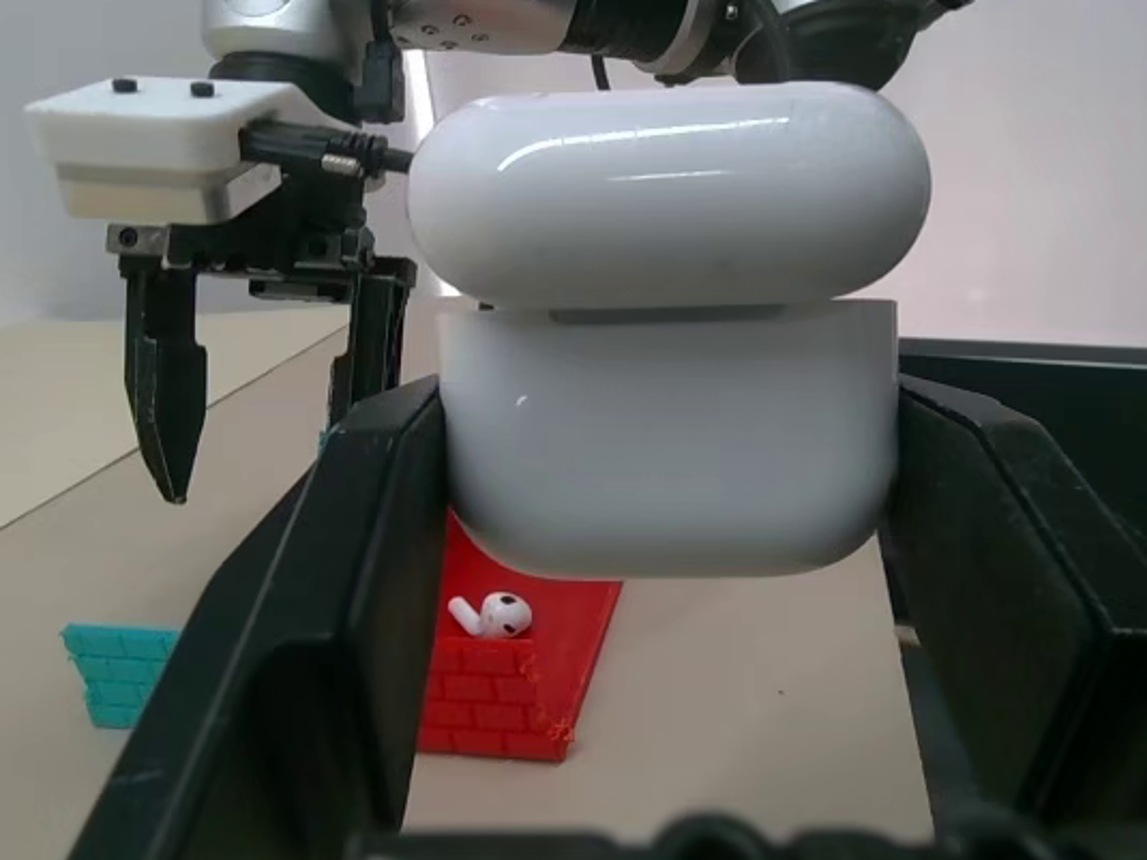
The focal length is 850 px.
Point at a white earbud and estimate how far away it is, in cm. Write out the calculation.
Position in the image: (504, 618)
Opposite edges: (451, 615), (530, 615)
Size in the image = 530 - 451 = 79 px
True size: about 2.5 cm
Distance = focal length * true size / size in the image = 850 * 2.5 / 79 = 26.9 cm
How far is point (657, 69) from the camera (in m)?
0.32
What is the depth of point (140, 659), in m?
0.23
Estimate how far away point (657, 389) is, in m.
0.09
